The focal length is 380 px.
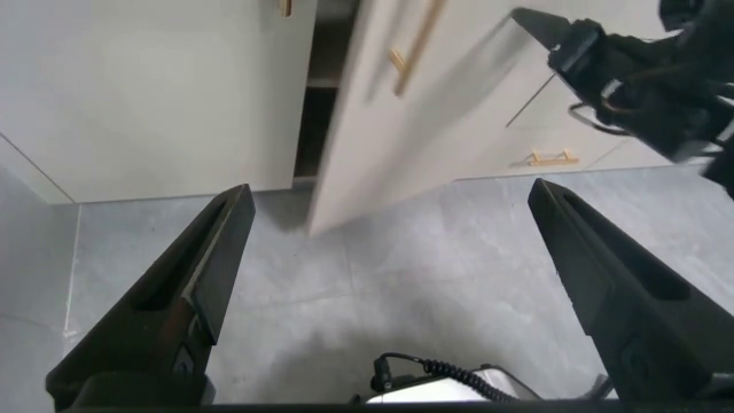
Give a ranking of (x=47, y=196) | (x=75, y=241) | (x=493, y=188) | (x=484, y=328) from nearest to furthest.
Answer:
1. (x=47, y=196)
2. (x=75, y=241)
3. (x=484, y=328)
4. (x=493, y=188)

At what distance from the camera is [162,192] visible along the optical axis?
0.680m

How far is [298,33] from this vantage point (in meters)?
0.434

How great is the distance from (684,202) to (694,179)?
0.143m

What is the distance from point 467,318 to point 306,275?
15.38 inches

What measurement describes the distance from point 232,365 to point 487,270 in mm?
631

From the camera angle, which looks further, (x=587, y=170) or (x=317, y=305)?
(x=587, y=170)

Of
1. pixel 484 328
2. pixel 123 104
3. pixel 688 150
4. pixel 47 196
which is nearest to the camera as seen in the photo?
pixel 688 150

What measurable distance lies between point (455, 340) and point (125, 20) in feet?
2.687

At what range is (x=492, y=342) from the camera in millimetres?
870

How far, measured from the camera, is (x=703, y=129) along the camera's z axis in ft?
0.859

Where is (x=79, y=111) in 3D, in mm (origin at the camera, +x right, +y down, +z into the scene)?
(-361, -124, 462)

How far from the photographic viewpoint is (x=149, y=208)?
79.1 cm

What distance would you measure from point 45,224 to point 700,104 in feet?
2.832

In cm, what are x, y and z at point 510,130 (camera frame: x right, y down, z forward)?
(28.3, -15.7, 72.6)

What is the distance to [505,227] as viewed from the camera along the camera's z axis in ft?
3.316

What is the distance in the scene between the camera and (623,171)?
1.238m

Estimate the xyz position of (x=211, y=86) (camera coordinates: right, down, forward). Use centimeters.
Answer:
(-19.9, -15.9, 47.6)

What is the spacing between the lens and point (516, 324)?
2.974 ft

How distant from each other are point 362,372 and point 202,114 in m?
0.581

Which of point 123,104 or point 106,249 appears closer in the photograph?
point 123,104

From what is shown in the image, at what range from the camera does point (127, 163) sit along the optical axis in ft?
1.901

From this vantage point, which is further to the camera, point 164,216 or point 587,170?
point 587,170
